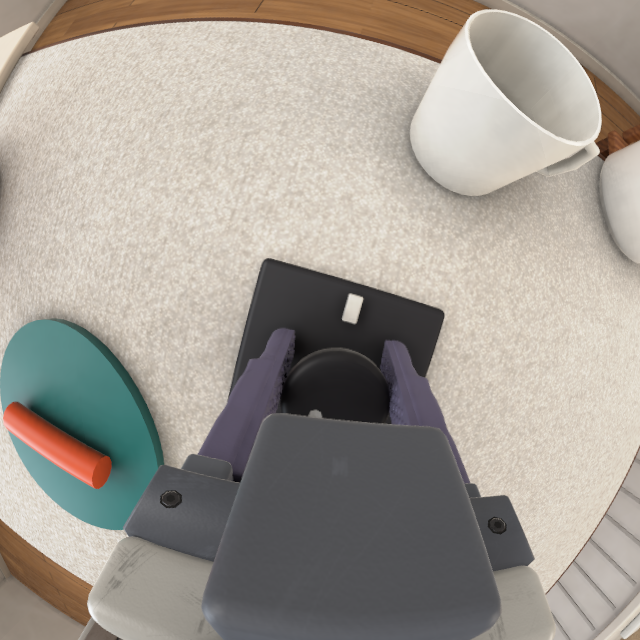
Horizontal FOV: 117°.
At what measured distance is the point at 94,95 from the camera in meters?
0.15

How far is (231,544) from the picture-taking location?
0.03 metres

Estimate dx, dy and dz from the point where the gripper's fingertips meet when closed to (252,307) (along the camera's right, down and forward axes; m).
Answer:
(-0.047, -0.022, 0.002)

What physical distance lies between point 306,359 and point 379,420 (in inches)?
1.62

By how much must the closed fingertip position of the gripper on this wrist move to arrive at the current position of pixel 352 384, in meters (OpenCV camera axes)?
(0.003, 0.011, -0.041)

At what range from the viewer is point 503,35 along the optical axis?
0.09 metres

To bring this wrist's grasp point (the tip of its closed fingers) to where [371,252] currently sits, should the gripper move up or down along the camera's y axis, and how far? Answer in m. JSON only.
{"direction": "up", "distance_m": 0.053}

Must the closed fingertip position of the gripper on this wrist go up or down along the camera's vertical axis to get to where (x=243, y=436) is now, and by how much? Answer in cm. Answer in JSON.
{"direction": "down", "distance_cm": 1.8}

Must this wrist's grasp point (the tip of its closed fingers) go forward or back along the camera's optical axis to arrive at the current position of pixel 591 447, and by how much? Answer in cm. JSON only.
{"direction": "forward", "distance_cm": 2.0}

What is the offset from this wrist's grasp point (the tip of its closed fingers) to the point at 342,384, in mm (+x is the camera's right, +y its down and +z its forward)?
(-1, 11, -41)

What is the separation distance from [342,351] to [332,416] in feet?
0.09

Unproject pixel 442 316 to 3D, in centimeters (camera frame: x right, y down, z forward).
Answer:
(7.1, -0.2, 17.1)

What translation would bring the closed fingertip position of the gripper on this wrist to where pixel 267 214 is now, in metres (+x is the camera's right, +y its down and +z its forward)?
(-0.040, -0.075, 0.000)

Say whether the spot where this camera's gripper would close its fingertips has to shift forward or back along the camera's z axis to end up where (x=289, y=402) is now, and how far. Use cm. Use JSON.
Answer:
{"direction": "back", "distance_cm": 4.1}

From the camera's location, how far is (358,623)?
0.74 inches

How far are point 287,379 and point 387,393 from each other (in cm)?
4.3

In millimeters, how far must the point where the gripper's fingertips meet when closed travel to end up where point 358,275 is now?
42

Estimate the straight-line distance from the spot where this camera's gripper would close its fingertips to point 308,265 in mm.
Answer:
49

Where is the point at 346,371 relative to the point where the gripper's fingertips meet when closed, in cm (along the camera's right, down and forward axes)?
(0.1, 0.5, -4.2)

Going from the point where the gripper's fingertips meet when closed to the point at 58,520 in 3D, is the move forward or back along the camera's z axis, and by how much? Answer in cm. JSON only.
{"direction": "forward", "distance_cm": 2.2}
